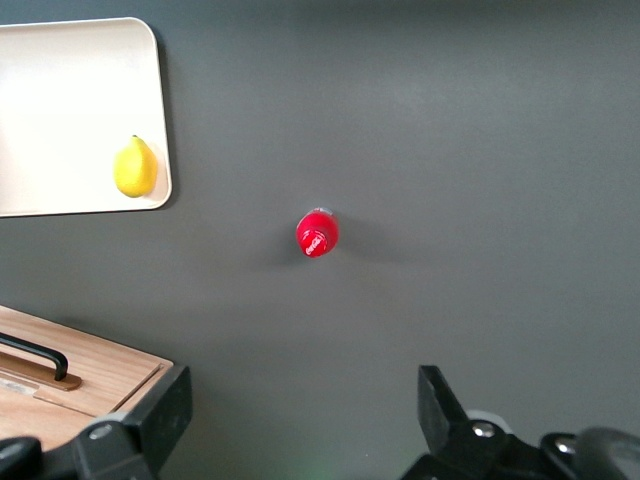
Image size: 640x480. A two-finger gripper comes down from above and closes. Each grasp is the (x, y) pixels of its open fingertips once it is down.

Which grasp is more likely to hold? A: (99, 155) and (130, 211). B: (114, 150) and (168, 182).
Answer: B

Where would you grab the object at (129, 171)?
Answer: [[111, 166], [168, 171]]

